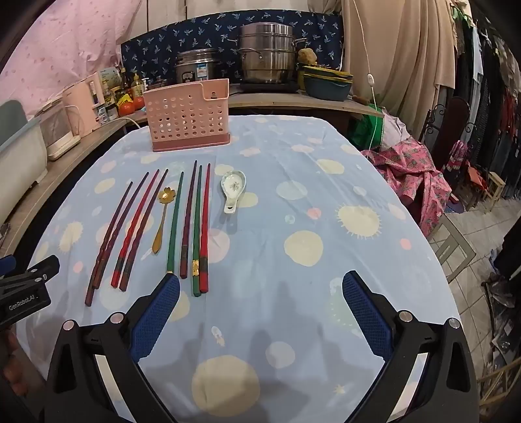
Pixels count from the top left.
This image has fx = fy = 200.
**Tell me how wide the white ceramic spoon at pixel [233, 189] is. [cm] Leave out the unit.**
3.1

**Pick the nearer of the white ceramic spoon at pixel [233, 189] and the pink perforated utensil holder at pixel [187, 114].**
white ceramic spoon

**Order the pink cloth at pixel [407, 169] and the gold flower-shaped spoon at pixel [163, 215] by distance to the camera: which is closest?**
gold flower-shaped spoon

